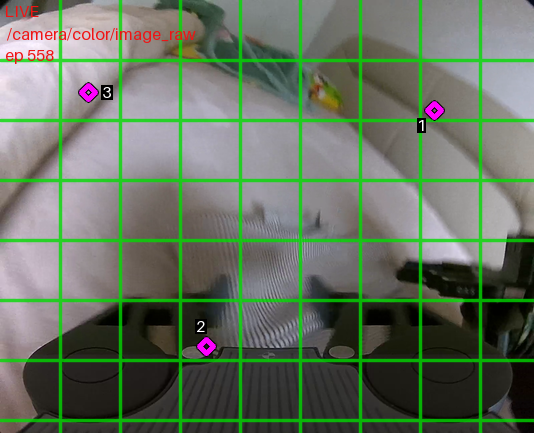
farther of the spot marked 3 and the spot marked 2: spot marked 3
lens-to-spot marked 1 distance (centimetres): 84.5
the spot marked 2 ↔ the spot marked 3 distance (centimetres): 37.0
